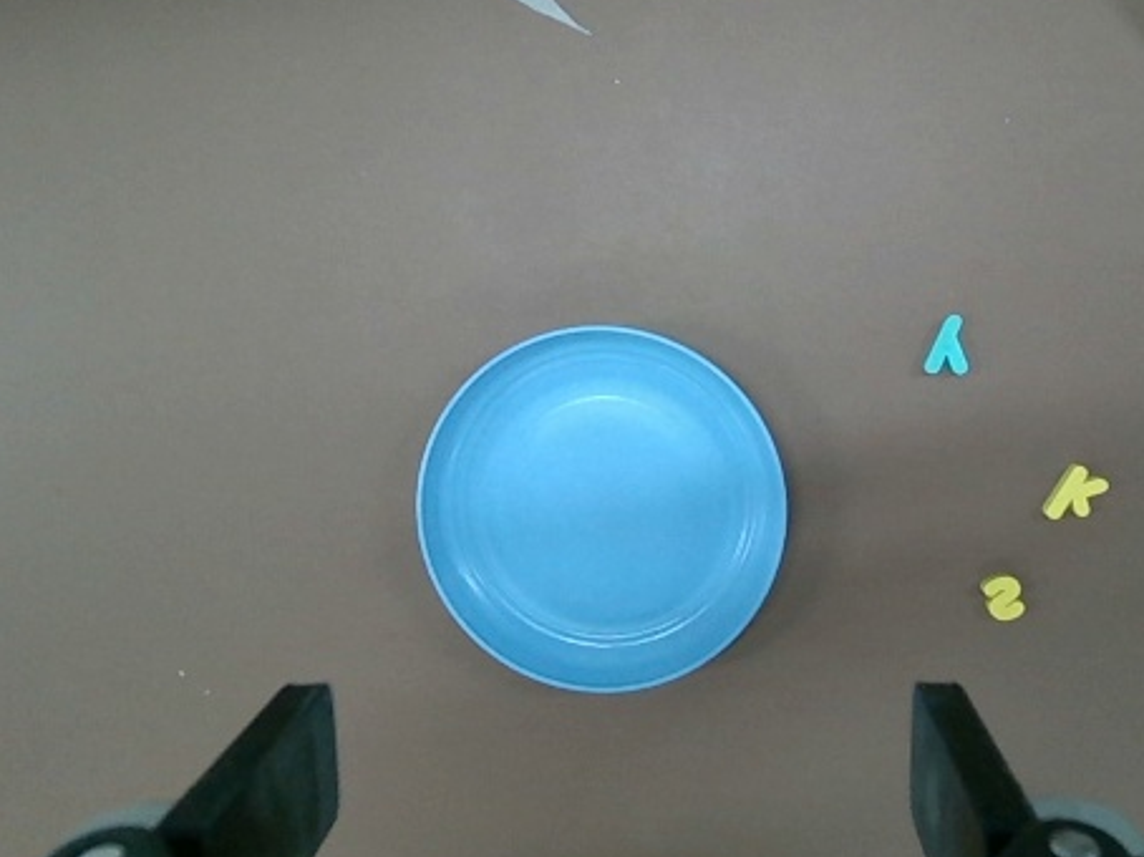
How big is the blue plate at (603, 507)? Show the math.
Physical size ≈ 20.0 cm
Edges: (417, 509), (789, 509)
Size in the image = 789 - 417 = 372 px
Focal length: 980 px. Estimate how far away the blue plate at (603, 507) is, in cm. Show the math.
Depth = focal length * physical size / size in the image = 980 * 20.0 / 372 = 52.7 cm
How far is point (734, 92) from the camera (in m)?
0.534
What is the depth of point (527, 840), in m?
0.553
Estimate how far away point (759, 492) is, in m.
0.528
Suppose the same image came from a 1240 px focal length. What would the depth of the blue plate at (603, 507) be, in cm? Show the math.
Depth = focal length * physical size / size in the image = 1240 * 20.0 / 372 = 66.7 cm
